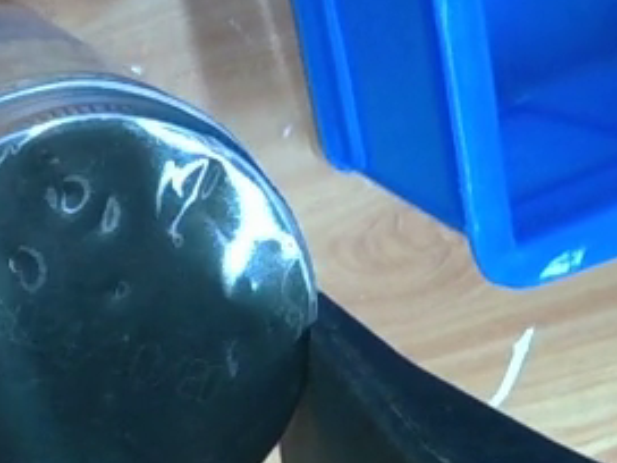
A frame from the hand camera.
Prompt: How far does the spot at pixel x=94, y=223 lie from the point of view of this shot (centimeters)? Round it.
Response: Approx. 11 cm.

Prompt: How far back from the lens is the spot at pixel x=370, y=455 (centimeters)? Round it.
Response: Approx. 9 cm.

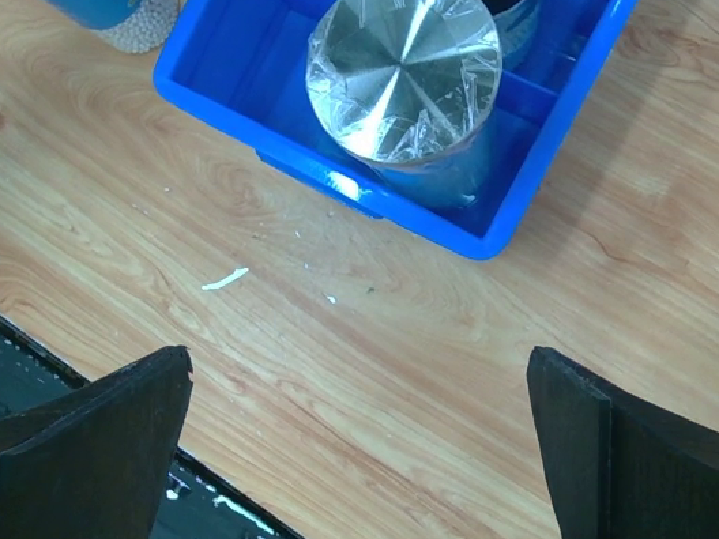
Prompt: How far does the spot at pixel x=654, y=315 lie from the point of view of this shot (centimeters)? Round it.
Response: Approx. 33 cm.

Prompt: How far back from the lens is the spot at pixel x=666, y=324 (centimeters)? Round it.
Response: Approx. 33 cm.

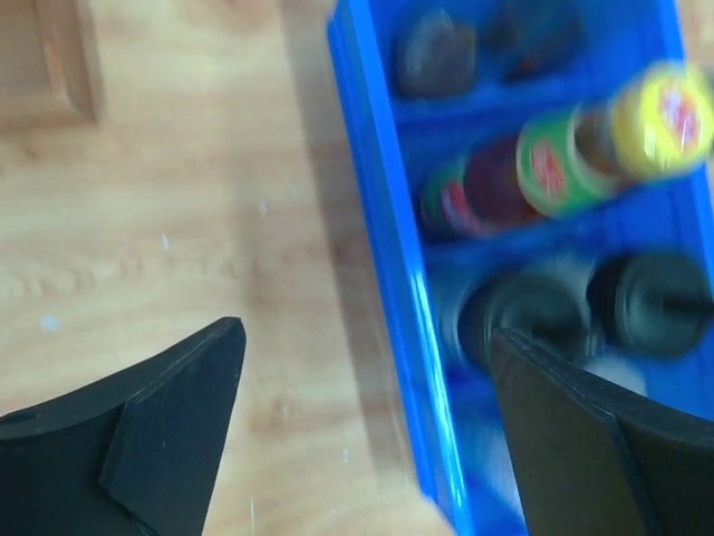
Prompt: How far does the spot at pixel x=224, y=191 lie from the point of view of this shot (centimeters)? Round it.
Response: Approx. 31 cm.

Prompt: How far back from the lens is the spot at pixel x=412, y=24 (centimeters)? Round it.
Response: Approx. 31 cm.

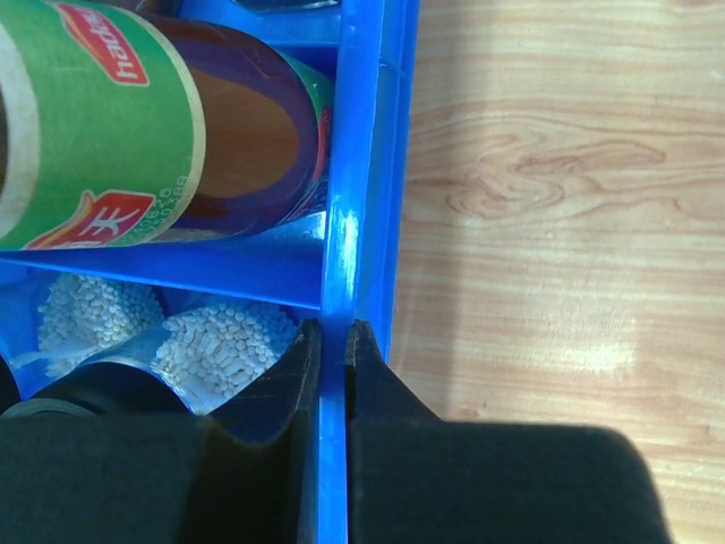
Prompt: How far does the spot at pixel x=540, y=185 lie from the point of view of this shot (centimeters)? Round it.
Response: Approx. 20 cm.

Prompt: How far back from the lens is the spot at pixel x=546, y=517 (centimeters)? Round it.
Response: Approx. 3 cm.

